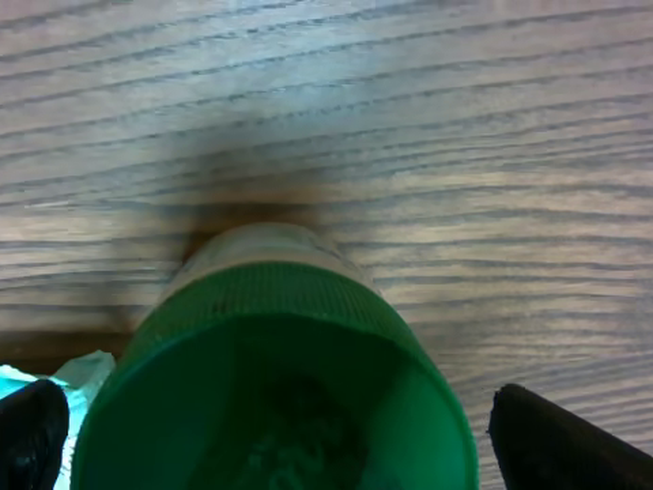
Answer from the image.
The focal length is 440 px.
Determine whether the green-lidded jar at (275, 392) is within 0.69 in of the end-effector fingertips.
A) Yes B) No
B) No
